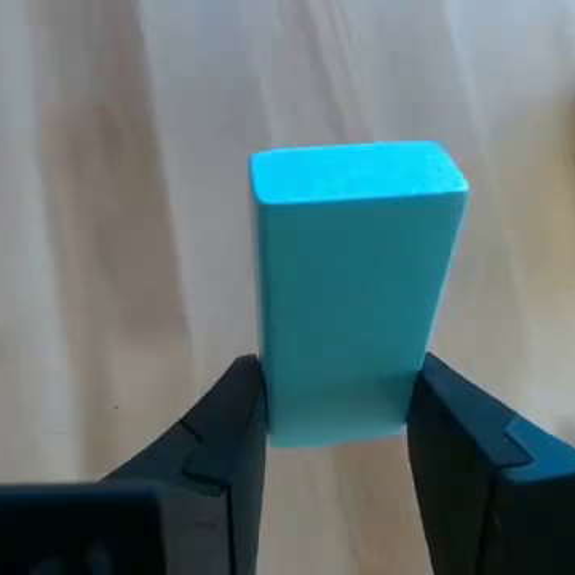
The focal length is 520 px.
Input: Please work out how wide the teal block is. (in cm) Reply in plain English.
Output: About 2.8 centimetres.
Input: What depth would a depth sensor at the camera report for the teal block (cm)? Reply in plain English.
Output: 6.9 centimetres, roughly.
